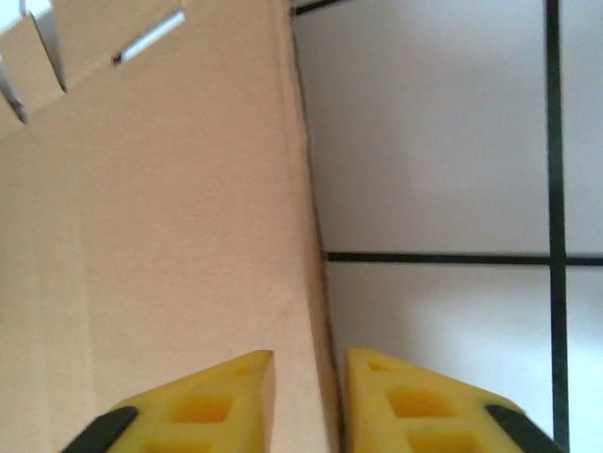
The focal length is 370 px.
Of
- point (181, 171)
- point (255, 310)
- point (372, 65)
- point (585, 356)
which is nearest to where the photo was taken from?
point (585, 356)

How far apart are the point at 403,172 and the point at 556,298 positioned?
61 mm

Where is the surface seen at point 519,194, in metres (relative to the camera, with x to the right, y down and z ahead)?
(0.068, -0.011, 0.115)

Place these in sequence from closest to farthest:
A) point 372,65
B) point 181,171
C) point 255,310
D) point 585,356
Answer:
1. point 585,356
2. point 372,65
3. point 255,310
4. point 181,171

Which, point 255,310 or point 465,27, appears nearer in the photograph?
point 465,27

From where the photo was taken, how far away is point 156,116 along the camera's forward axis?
0.614 ft

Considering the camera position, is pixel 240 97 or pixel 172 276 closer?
pixel 240 97

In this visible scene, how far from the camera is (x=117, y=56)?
204mm

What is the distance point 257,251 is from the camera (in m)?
0.158

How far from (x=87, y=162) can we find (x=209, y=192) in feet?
0.324

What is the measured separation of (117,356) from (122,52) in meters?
0.166

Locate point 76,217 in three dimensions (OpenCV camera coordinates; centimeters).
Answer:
(-13.5, -0.8, 22.2)

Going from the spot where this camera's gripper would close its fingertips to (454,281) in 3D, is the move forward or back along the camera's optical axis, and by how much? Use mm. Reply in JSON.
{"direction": "forward", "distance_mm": 30}

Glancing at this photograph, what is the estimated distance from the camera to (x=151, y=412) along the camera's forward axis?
6.2 centimetres

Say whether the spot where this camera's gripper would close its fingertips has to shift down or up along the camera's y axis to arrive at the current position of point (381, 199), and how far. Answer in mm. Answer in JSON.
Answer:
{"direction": "up", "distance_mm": 46}

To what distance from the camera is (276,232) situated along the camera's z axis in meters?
0.154

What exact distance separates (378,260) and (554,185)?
0.059 m

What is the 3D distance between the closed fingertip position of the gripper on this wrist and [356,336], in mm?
51

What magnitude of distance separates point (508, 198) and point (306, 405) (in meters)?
0.105

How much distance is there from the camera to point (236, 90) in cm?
16.3

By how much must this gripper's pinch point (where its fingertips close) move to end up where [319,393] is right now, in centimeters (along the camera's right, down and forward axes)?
(0.5, 2.9, 5.1)

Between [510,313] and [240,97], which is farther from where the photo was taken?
[240,97]

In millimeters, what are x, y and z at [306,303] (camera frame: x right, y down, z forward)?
(2, 29, 148)

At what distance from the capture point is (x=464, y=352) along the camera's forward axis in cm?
12.2

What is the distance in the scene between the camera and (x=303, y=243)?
0.489ft

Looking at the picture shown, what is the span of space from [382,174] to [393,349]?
2.49 inches

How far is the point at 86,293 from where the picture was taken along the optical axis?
21.7 cm
